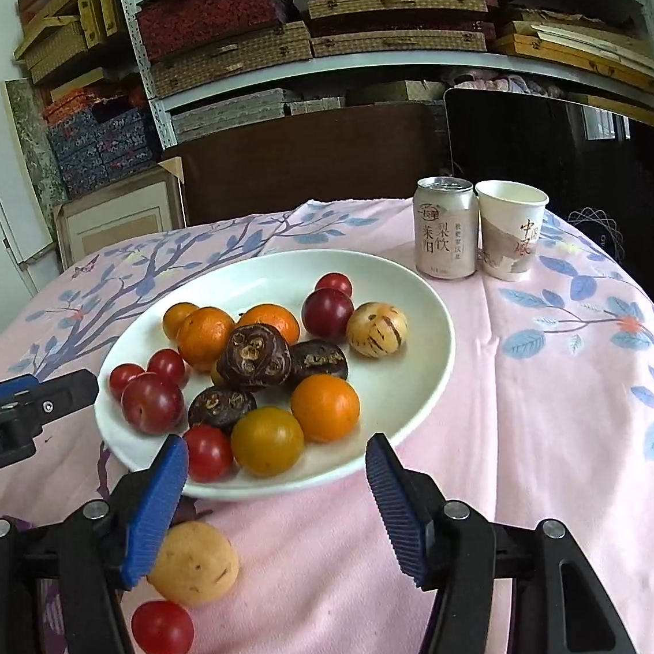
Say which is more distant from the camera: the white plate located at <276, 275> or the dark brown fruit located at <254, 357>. The white plate, it's more distant.
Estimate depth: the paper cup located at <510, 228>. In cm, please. 24.8cm.
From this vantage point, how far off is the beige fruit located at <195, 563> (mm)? I'd estimate 127mm.
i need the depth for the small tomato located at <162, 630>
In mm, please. 112mm or so.
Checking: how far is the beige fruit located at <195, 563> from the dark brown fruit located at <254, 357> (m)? Estimated: 0.115m.
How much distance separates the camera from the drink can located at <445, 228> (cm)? 27.6cm or so.
